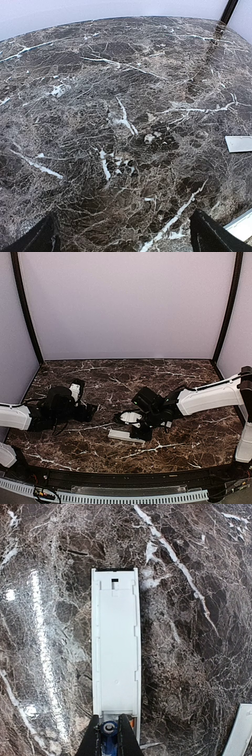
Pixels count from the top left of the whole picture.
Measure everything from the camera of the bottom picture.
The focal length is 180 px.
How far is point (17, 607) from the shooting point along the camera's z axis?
0.405ft

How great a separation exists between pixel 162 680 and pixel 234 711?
0.078 meters

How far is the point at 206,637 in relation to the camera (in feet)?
0.434

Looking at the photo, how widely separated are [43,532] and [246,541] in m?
0.202

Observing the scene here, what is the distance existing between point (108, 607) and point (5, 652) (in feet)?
0.301

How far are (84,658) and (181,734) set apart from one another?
0.099 m

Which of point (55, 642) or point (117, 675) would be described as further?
point (55, 642)

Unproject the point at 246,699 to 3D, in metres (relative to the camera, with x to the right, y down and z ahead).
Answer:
(0.111, 0.062, 0.130)

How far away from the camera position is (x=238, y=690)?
130 millimetres

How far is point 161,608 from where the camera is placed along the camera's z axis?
0.432 ft

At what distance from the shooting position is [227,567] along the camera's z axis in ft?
0.460

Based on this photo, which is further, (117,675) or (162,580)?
(162,580)

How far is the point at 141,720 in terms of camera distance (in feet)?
0.403

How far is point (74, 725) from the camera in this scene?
0.389 ft

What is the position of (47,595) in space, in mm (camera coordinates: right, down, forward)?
(-60, -26, 126)

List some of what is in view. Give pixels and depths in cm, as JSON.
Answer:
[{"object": "remote control", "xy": [114, 640], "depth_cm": 10.4}, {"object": "blue battery", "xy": [109, 739], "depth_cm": 8.0}]

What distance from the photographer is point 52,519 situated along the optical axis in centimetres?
13.3
